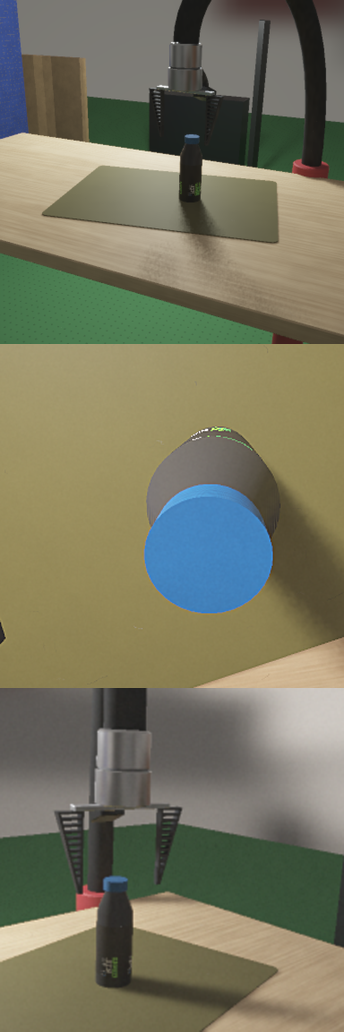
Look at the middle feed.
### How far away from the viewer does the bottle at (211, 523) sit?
73 mm

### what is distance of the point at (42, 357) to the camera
204 mm

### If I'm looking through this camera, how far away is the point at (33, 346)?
204 mm

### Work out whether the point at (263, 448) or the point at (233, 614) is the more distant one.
the point at (233, 614)

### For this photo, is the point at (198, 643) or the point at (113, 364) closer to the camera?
the point at (113, 364)

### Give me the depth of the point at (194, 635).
246 mm

